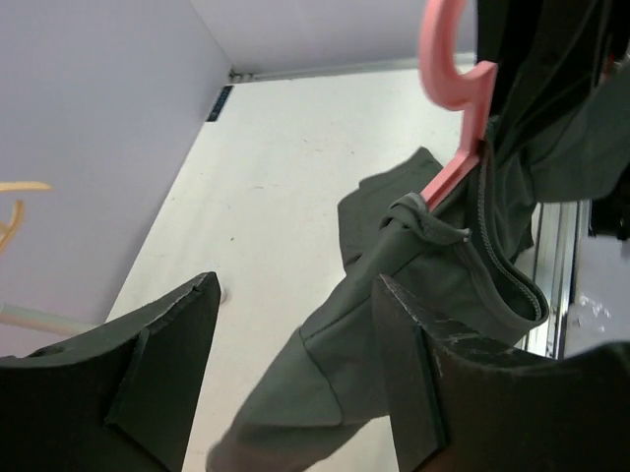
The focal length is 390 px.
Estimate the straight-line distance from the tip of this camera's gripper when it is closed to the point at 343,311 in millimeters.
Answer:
55

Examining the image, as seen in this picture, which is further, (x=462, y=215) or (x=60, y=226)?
(x=60, y=226)

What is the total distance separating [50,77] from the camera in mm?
613

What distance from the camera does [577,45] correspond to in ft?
0.635

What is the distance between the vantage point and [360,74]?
765mm

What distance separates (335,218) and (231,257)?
20.0 cm

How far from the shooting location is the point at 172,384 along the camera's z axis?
0.105 metres

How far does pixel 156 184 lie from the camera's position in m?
0.817

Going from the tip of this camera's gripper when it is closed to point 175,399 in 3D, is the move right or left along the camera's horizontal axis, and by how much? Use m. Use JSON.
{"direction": "left", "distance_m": 0.031}

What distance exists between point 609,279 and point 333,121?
0.502 meters

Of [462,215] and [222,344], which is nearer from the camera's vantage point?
[462,215]

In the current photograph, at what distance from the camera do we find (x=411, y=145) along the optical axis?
0.644 meters

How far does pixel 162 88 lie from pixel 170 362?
821 mm

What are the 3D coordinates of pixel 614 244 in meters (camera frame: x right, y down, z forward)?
(0.372, 0.006, 0.463)

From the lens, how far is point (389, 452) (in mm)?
466

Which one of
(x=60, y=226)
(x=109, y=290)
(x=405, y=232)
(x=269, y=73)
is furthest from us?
(x=269, y=73)

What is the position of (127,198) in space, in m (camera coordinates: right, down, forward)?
(-0.357, -0.082, 0.763)

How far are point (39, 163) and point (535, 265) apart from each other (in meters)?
0.751

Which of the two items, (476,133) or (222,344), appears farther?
(222,344)

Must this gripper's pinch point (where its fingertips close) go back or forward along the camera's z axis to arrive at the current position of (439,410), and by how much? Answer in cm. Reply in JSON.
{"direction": "back", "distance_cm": 7.6}

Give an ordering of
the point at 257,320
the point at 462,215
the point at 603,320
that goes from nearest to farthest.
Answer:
the point at 462,215 → the point at 603,320 → the point at 257,320

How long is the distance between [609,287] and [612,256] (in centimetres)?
4.0

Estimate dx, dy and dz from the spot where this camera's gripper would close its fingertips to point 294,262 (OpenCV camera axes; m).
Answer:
(-0.016, 0.020, 0.487)

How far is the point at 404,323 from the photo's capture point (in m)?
0.101

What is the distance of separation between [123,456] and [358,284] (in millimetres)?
137

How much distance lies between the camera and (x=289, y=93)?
82.3 cm

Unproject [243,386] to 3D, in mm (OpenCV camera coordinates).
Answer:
(-96, 221, 577)
